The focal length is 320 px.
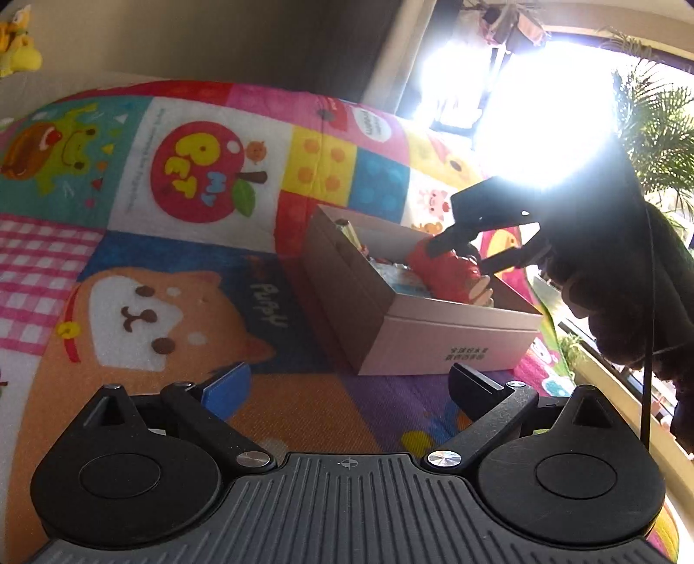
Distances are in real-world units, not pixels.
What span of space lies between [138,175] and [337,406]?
322 mm

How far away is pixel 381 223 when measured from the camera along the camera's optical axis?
393 millimetres

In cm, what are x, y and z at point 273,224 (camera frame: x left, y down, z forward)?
(9.2, -7.6, 39.1)

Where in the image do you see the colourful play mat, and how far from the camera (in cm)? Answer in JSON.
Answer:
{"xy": [174, 282], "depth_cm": 24.5}

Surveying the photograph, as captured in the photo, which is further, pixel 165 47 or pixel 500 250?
pixel 165 47

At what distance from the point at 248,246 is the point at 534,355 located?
1.252 feet

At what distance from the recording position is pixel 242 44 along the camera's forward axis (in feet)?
2.960

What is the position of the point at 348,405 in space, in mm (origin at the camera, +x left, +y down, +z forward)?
(0, 76, 197)

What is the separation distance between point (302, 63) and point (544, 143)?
1.945 meters

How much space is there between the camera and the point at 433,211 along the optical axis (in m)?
0.526

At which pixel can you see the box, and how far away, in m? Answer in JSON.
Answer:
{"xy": [456, 343], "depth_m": 0.245}

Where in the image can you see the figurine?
(443,269)

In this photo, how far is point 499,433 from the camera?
0.069 meters

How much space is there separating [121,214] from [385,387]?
0.316m

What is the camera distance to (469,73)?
2013mm

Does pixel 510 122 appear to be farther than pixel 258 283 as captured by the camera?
Yes

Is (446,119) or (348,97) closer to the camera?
(348,97)

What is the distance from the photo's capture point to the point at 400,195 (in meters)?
0.488

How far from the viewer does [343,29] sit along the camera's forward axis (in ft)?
2.514

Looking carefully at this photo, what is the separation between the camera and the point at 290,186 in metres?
0.402
